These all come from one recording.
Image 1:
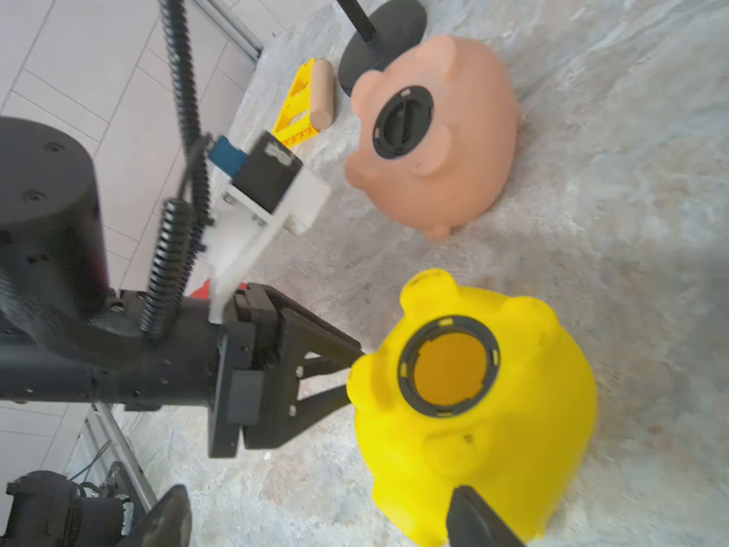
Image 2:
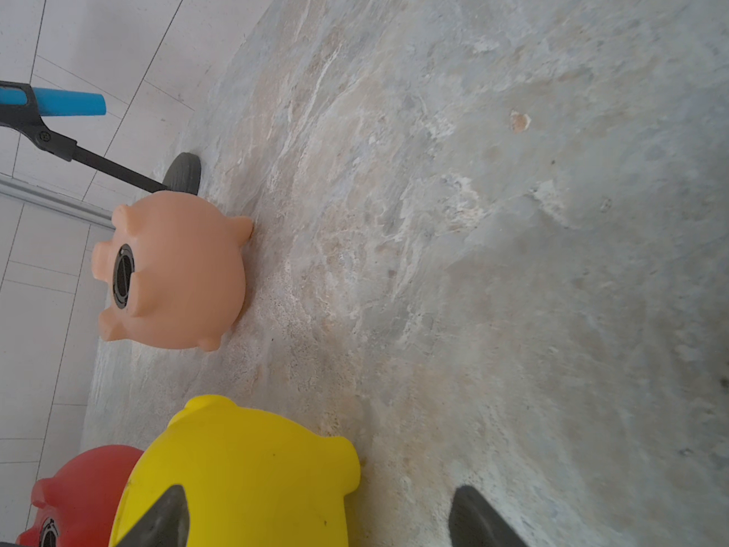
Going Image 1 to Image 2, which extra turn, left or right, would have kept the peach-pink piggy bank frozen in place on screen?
left
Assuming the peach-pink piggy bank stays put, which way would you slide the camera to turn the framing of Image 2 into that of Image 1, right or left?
left
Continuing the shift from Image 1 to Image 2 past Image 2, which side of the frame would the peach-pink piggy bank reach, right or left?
left
